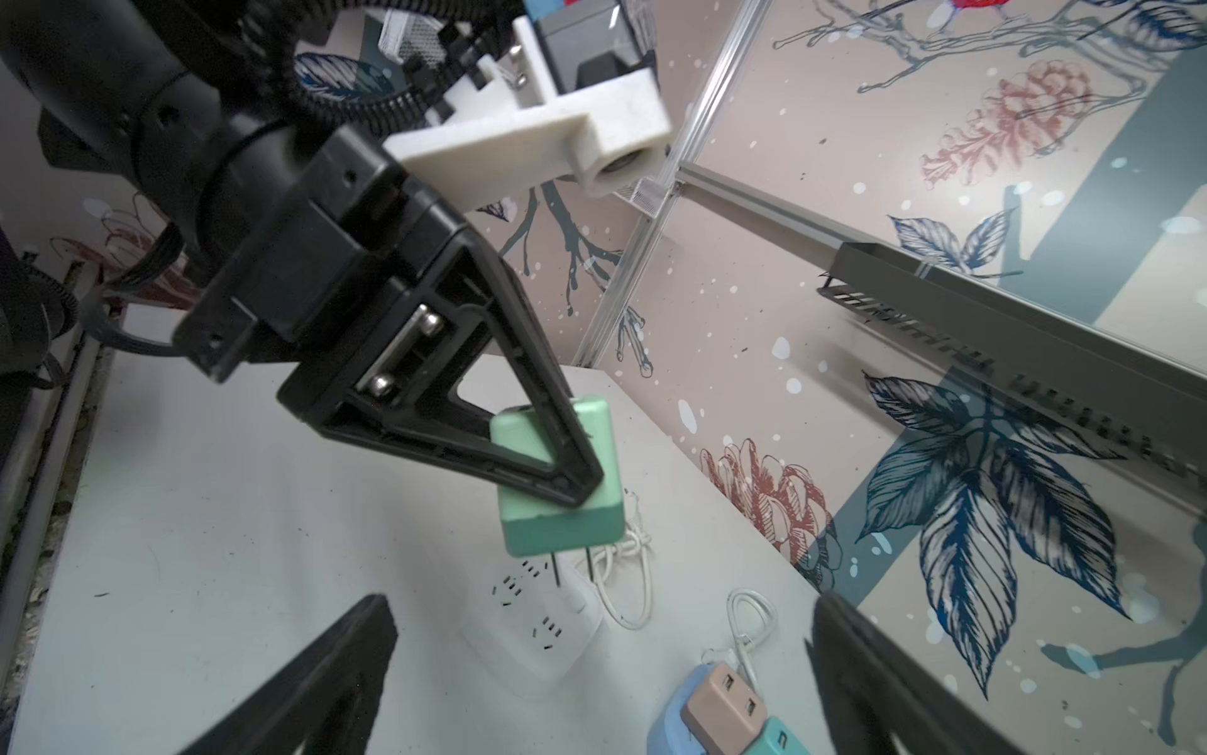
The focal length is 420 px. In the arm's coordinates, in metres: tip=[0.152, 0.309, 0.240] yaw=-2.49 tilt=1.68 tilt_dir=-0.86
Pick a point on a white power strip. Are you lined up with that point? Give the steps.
White power strip: pixel (530, 622)
Spot straight below the gripper: below the picture
Gap right in the picture ≈ 0.040 m
Gap up in the picture ≈ 0.167 m
Picture right, in the arm's axes = (cos(yaw), sin(yaw)) = (cos(-2.49), sin(-2.49)) = (-0.795, -0.606)
Picture up, in the arm's axes = (-sin(yaw), cos(yaw)) = (0.606, -0.795)
Move = gap right * picture right + gap up * picture up = 0.040 * (-0.795, -0.606) + 0.167 * (0.606, -0.795) = (0.069, -0.157) m
Goal = tip + move = (0.152, 0.309) + (0.069, -0.157) = (0.221, 0.152) m
Length of the move = sqrt(0.069^2 + (-0.157)^2) = 0.171 m
Lined up (within 0.02 m)? 0.171 >= 0.02, so no
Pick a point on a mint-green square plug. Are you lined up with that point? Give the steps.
Mint-green square plug: pixel (542, 528)
Spot straight below the gripper: below the picture
Gap right in the picture ≈ -0.010 m
Gap up in the picture ≈ 0.041 m
Picture right, in the arm's axes = (cos(yaw), sin(yaw)) = (cos(-2.49), sin(-2.49)) = (-0.795, -0.606)
Picture up, in the arm's axes = (-sin(yaw), cos(yaw)) = (0.606, -0.795)
Move = gap right * picture right + gap up * picture up = -0.010 * (-0.795, -0.606) + 0.041 * (0.606, -0.795) = (0.033, -0.027) m
Goal = tip + move = (0.152, 0.309) + (0.033, -0.027) = (0.185, 0.282) m
Length of the move = sqrt(0.033^2 + (-0.027)^2) = 0.043 m
Lined up (within 0.02 m)? 0.043 >= 0.02, so no
